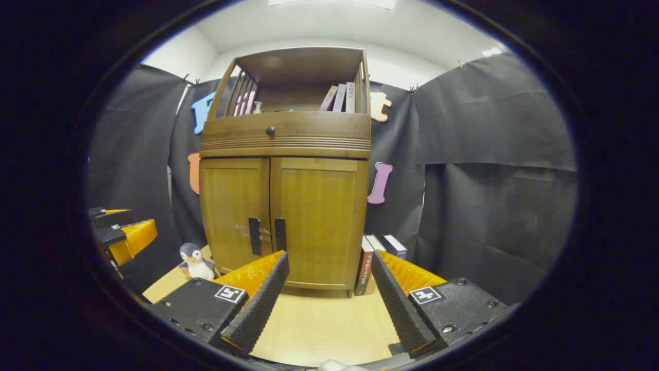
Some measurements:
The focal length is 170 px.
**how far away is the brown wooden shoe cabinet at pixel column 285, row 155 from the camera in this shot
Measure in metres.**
Approximately 0.437 metres

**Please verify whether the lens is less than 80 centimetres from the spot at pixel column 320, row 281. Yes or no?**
Yes

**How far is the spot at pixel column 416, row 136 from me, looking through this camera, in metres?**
Approximately 1.039 metres

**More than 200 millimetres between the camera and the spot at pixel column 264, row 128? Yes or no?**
Yes

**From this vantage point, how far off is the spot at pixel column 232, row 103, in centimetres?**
Approximately 53.8 centimetres

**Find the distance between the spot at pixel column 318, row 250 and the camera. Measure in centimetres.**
Approximately 48.2 centimetres

